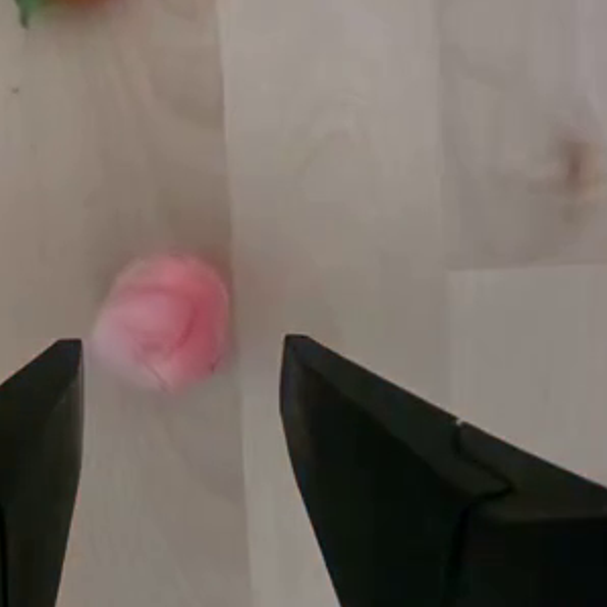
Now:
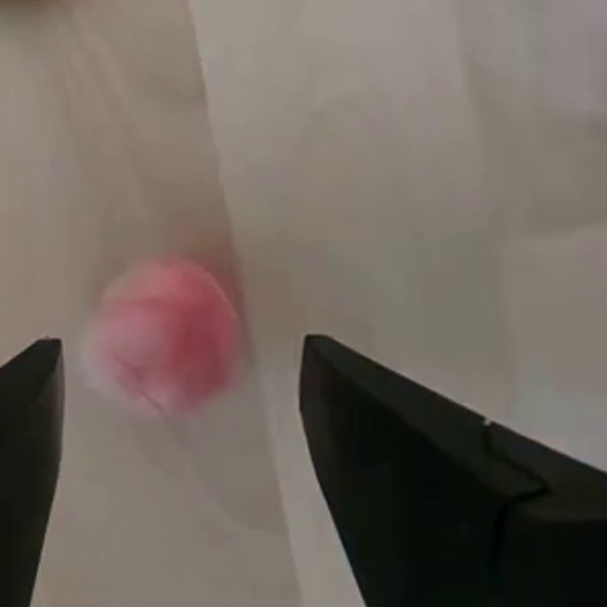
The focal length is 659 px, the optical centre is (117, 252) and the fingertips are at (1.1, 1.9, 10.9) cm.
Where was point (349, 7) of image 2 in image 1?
[353, 61]
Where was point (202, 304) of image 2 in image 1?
[206, 295]
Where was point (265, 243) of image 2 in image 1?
[259, 248]
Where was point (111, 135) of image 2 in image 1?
[135, 141]
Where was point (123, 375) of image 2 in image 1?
[134, 347]
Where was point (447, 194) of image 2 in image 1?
[412, 225]
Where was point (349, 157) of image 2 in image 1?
[337, 184]
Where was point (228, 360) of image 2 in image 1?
[220, 346]
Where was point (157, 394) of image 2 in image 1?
[160, 368]
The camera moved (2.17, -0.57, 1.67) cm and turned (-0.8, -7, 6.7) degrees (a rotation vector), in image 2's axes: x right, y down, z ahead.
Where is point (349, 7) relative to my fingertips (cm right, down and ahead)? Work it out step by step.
Match in image 1: (353, 61)
Lens distortion: small
Corrected for the turn = (353, 61) rotated by (0.8, 7, -6.7) degrees = (423, 8)
Shift in x = 423 - 349 = 74 px
Pixels from centre = 423 - 117 = 306 px
Depth = (focal length × move right - pixels from centre × move ahead) / shift = (659 × 2.17 - 306 × 1.67) / 74 = (1430.03 - 511.02) / 74 = 919.01 / 74 = 12.4 cm
Right of the camera = (x - centre x) × depth / focal length = (349 - 117) × 12.4 / 659 = 4.4 cm
Down from the camera = (y - centre y) × depth / focal length = (7 - 252) × 12.4 / 659 = -4.6 cm
From the fingertips = (right, down, depth) - fingertips = (4.4, -4.6, 12.4) - (1.1, 1.9, 10.9) = (3.3, -6.5, 1.5) cm
Between the fingers? no
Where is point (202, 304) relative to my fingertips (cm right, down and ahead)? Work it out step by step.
Match in image 1: (206, 295)
Lens distortion: small
Corrected for the turn = (206, 295) rotated by (0.8, 7, -6.7) degrees = (294, 271)
Shift in x = 294 - 202 = 92 px
Pixels from centre = 294 - 117 = 177 px
Depth = (focal length × move right - pixels from centre × move ahead) / shift = (659 × 2.17 - 177 × 1.67) / 92 = (1430.03 - 295.59) / 92 = 1134.44 / 92 = 12.3 cm
Right of the camera = (x - centre x) × depth / focal length = (202 - 117) × 12.3 / 659 = 1.6 cm
Down from the camera = (y - centre y) × depth / focal length = (304 - 252) × 12.3 / 659 = 1.0 cm
From the fingertips = (right, down, depth) - fingertips = (1.6, 1.0, 12.3) - (1.1, 1.9, 10.9) = (0.5, -0.9, 1.4) cm
Between the fingers? no
